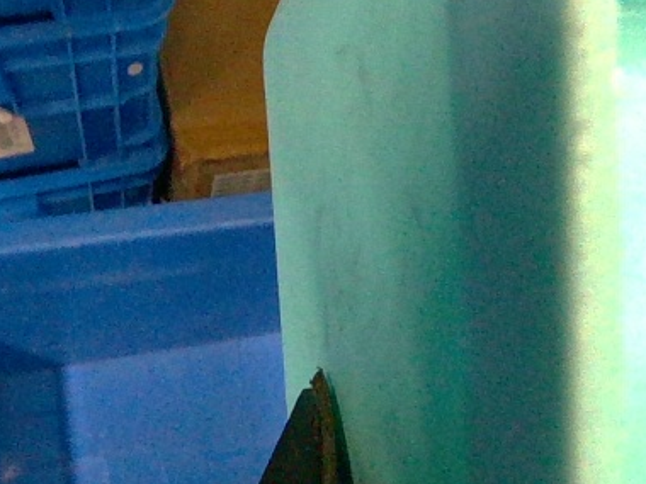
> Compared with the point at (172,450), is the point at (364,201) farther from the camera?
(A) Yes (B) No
(B) No
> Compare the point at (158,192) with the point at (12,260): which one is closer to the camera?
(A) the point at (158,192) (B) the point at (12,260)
(B) the point at (12,260)
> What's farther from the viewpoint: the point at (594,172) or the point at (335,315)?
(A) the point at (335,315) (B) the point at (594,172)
(A) the point at (335,315)
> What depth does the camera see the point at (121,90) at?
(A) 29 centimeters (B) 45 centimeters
(B) 45 centimeters
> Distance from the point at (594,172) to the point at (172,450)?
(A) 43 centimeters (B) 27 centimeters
(A) 43 centimeters
